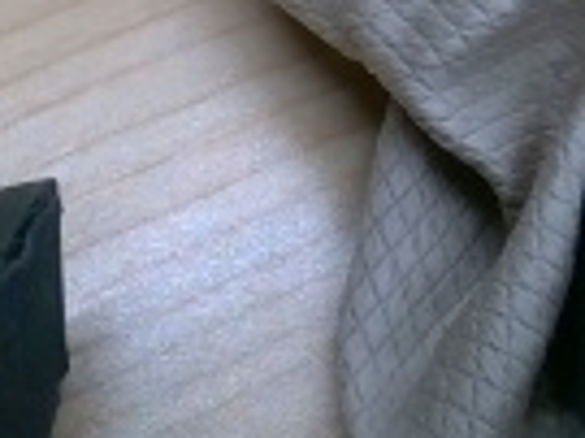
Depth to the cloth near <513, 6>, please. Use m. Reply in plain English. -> Approximately 0.097 meters.
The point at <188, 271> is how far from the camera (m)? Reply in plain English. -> I'd estimate 0.114 meters.
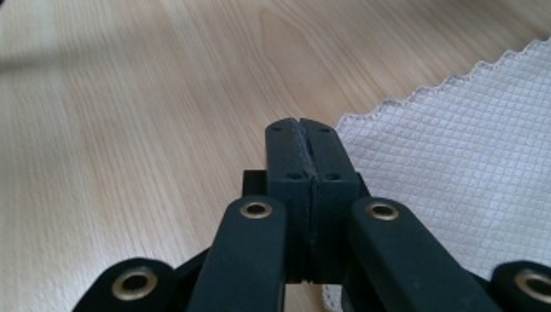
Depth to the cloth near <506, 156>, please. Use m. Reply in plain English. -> Approximately 0.157 meters.
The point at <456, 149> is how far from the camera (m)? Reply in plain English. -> I'd estimate 0.159 meters.
